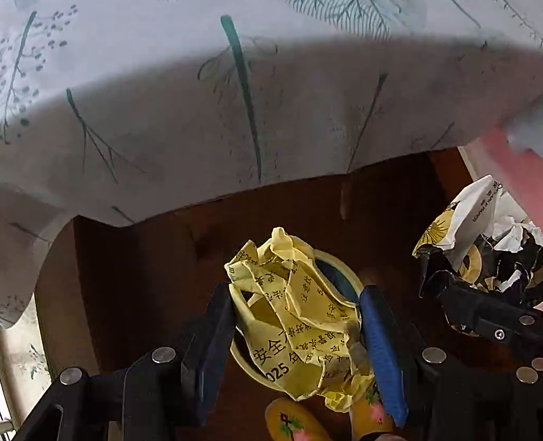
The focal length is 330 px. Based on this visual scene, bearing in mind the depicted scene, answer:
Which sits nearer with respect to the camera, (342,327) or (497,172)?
(342,327)

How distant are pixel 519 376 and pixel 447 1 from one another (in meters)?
0.237

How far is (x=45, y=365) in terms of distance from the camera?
38.4 cm

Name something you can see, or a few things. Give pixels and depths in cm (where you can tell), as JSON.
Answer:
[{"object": "round bin", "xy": [339, 275]}, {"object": "crumpled yellow paper", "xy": [299, 317], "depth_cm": 10.6}]

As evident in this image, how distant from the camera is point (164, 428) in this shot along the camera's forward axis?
5.8 centimetres

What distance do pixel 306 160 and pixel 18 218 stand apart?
254 millimetres

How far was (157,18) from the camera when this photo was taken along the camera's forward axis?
0.497 ft

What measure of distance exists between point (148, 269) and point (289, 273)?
27.37 inches

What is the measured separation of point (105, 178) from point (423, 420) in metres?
0.222

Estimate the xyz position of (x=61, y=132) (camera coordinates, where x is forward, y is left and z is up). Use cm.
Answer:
(15.2, 12.0, 4.8)

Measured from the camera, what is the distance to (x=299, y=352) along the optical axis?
0.108 metres

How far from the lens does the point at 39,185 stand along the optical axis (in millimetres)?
185

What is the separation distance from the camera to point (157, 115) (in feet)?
0.537

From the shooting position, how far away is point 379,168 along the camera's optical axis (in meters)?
0.820

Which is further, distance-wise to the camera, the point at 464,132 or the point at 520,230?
the point at 464,132

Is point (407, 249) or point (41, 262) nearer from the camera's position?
point (41, 262)

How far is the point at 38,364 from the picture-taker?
14.90 inches

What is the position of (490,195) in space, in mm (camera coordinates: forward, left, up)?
(140, -112, 12)
